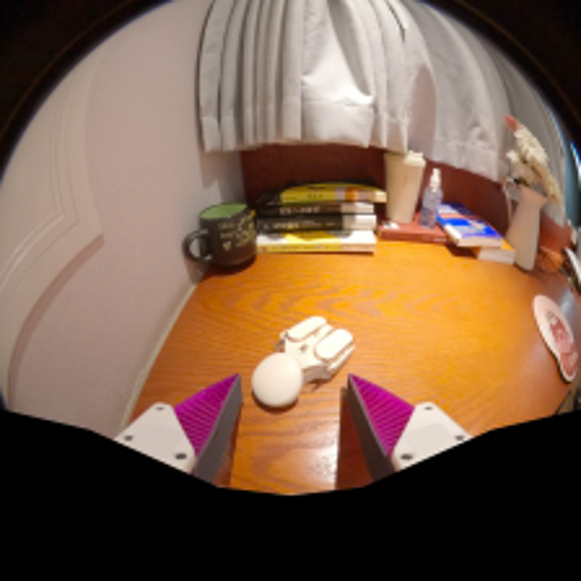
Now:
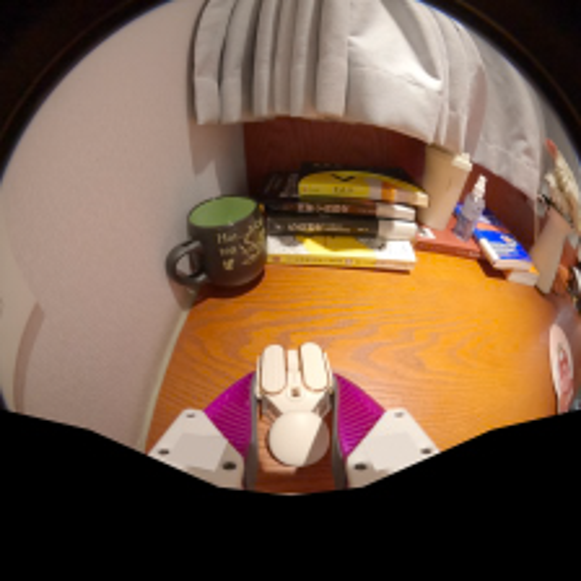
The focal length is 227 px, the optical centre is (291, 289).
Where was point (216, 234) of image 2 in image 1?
[218, 223]
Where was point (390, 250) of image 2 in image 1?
[354, 237]
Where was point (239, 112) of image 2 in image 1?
[235, 143]
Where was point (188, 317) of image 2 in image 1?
[195, 289]
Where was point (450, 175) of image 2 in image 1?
[404, 173]
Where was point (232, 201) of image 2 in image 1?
[231, 205]
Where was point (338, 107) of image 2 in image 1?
[296, 133]
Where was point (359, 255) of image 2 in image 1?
[327, 242]
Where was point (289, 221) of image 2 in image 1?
[274, 221]
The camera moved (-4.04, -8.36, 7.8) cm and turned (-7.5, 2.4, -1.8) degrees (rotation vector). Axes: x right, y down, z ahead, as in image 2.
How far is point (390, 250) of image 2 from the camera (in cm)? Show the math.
In image 1: (354, 237)
Lens distortion: too large to triangulate
Estimated depth ≈ 29.4 cm
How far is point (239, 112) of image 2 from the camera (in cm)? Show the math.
In image 1: (235, 143)
Lens distortion: too large to triangulate
Estimated depth ≈ 22.3 cm
